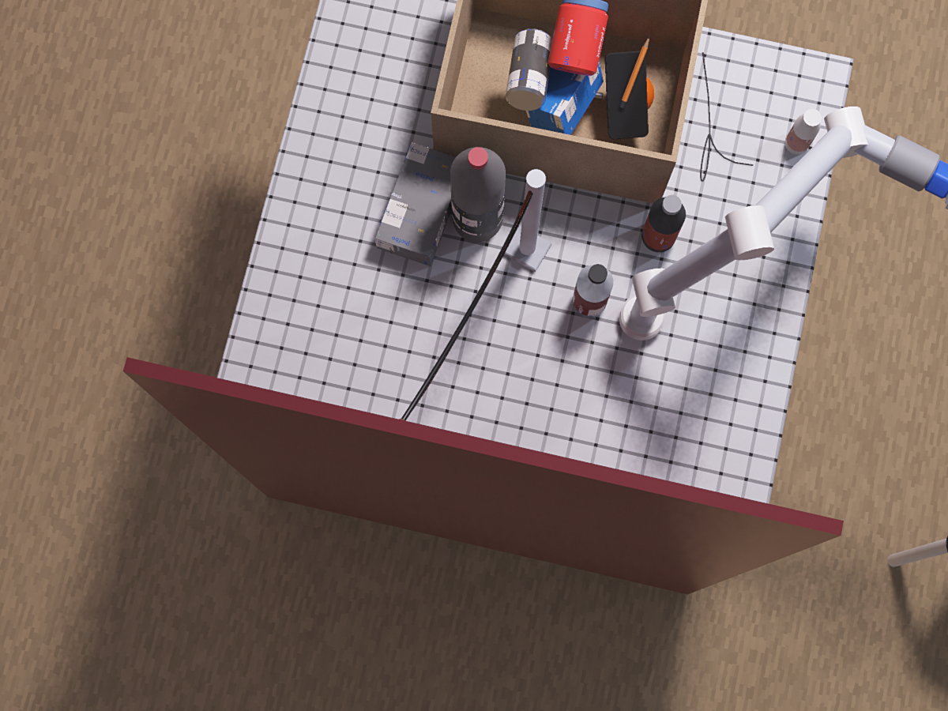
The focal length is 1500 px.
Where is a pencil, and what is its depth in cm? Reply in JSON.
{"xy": [634, 74], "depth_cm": 251.4}
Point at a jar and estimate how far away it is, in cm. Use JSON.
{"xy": [578, 36], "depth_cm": 240.3}
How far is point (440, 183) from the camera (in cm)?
254.3
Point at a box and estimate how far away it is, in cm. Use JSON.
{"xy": [418, 206], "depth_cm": 253.5}
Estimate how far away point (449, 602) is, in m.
3.346
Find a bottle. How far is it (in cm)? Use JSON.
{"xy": [663, 223], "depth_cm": 244.5}
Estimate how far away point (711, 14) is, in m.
3.643
